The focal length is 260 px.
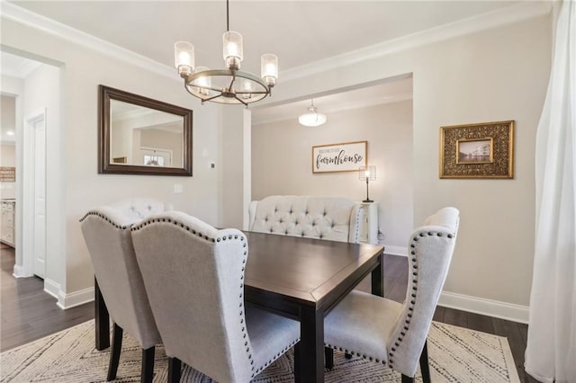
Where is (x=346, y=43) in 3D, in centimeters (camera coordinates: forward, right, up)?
(257, 57, 144)

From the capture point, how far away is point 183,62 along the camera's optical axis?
165 cm

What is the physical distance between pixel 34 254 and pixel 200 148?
2340 millimetres

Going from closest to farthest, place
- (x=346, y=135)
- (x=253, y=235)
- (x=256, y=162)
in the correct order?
(x=253, y=235) → (x=346, y=135) → (x=256, y=162)

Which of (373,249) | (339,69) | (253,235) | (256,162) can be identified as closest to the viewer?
(373,249)

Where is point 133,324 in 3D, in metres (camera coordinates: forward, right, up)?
(1.20, -0.70, -0.61)

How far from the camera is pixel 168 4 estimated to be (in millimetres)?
2006

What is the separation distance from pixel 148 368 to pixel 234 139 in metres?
2.93

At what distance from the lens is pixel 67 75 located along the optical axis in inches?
94.3

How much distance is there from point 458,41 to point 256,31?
1774 mm

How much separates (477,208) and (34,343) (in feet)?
11.6

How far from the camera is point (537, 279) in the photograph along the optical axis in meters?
1.52

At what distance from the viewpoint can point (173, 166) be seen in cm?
328

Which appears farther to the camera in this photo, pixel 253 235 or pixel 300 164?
pixel 300 164

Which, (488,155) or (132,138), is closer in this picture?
(488,155)

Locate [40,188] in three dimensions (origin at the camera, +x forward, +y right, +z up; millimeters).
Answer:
(3082, -2888, 37)

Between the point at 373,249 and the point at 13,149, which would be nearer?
the point at 373,249

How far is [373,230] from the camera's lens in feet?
13.1

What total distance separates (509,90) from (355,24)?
1372mm

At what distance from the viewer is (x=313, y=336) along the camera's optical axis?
36.2 inches

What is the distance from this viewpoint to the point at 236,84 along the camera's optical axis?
3.39m

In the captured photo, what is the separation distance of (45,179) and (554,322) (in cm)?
423

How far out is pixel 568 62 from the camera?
1440 mm
